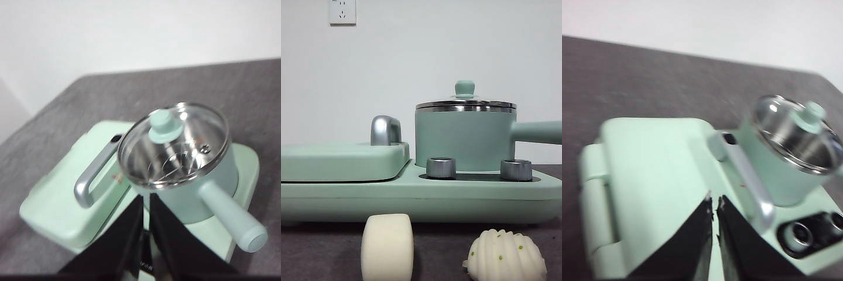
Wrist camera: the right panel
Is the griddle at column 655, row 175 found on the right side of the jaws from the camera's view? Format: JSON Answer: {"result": false}
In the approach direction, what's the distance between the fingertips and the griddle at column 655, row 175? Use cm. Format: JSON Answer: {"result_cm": 17.0}
